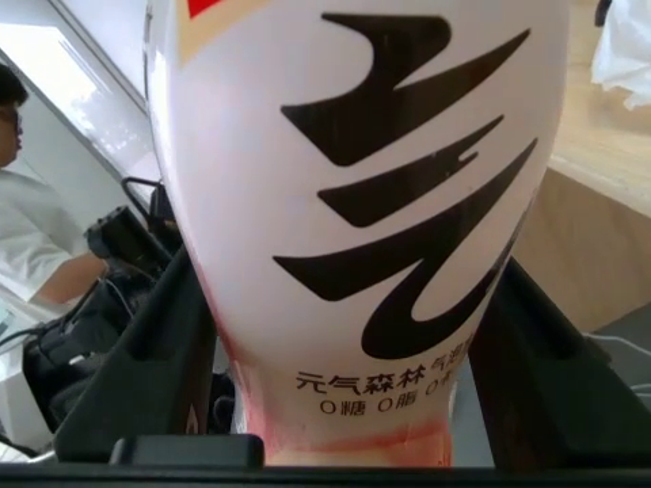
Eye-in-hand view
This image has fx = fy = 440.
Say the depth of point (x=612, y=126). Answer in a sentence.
Point (x=612, y=126) appears at a camera distance of 14.8 in.
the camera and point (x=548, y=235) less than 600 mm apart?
No
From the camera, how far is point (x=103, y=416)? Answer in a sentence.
Looking through the camera, point (x=103, y=416) is about 2.6 in away.
